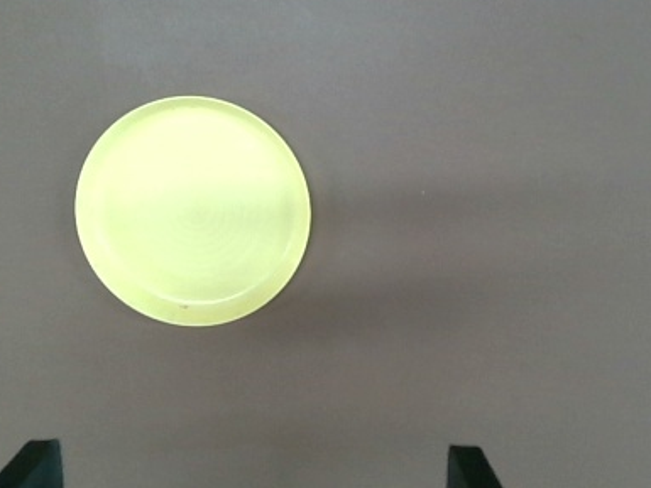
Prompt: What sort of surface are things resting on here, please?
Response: A plain, flat grey surface

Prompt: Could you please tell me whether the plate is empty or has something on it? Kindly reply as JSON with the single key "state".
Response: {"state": "empty"}

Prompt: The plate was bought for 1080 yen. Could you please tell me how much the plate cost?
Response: 1080 yen

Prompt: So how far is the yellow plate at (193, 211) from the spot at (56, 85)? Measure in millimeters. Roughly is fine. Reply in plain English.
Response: The distance of the yellow plate at (193, 211) from the spot at (56, 85) is about 146 mm.

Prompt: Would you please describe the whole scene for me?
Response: A single round, pale yellow-green plate lies on a plain grey surface, left of centre and towards the top of the view. Soft shadows stretch to its right, and the dark tips of the gripper show at the bottom edge. The rest of the surface is clear.

